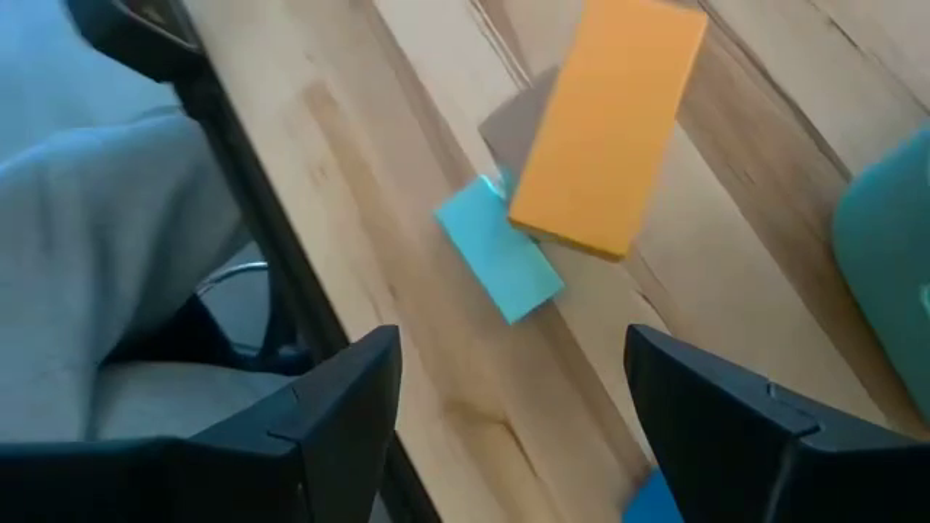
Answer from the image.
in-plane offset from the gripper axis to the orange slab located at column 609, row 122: right by 2.1cm and up by 4.7cm
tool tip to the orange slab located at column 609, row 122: 5.5cm
